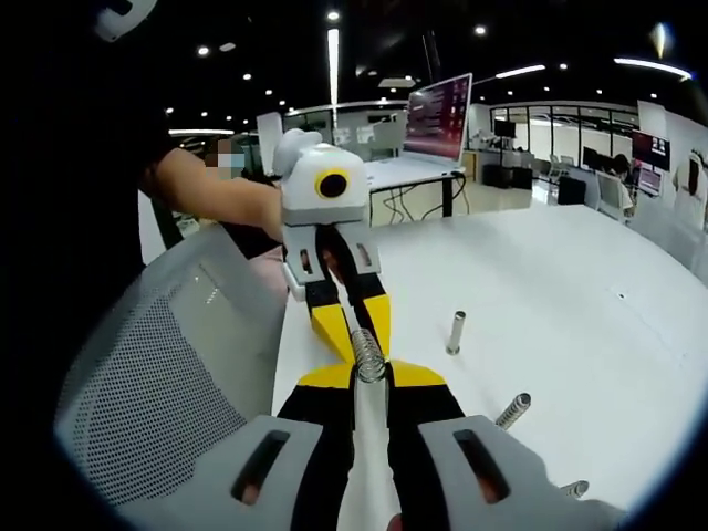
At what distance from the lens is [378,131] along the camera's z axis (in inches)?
203.34

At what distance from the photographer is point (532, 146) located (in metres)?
4.230

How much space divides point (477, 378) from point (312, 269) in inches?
8.00

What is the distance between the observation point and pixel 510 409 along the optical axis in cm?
13.6

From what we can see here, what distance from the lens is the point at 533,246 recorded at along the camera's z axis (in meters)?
0.445

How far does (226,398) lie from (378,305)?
0.186m

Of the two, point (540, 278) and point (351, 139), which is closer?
point (540, 278)

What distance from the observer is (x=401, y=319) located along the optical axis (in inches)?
12.22

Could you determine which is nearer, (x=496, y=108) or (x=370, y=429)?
(x=370, y=429)

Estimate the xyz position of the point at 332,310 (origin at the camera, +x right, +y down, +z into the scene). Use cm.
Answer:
(-2.2, 3.5, 16.3)

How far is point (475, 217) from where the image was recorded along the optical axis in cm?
63.9

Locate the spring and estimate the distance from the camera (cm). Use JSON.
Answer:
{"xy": [367, 354], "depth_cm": 12.8}

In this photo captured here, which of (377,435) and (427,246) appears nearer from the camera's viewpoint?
(377,435)

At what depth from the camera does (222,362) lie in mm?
203

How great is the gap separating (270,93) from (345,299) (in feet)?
19.059

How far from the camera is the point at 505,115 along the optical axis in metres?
4.464

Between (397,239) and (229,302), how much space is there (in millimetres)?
397

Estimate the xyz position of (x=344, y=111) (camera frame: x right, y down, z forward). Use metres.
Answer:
(-0.468, -3.725, 4.998)
